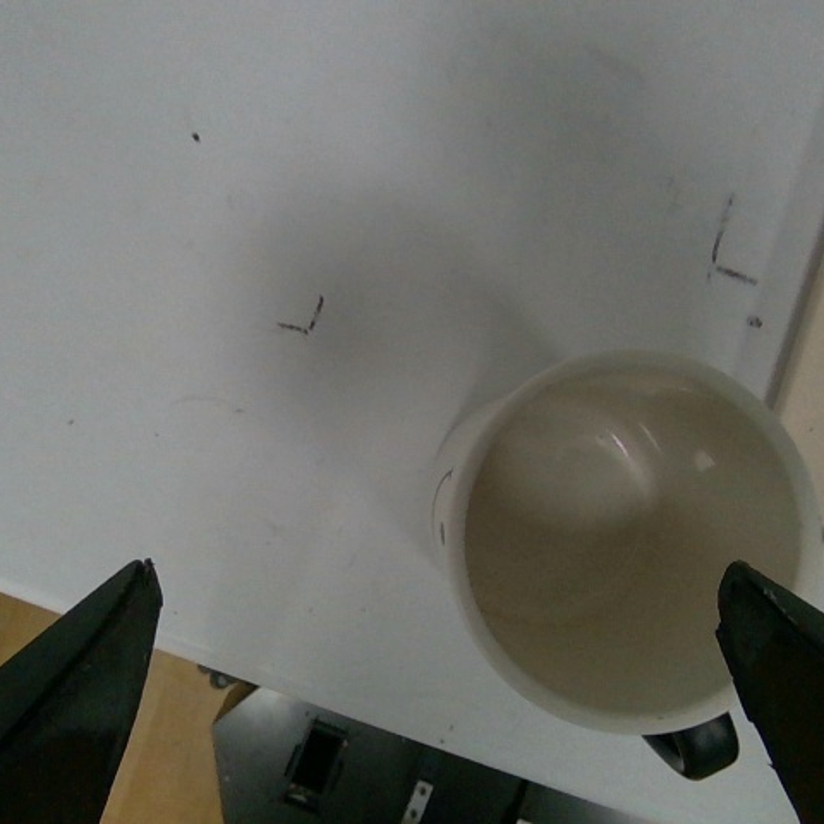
claw tip to the mug seen at x=636, y=534 distance: 172 mm
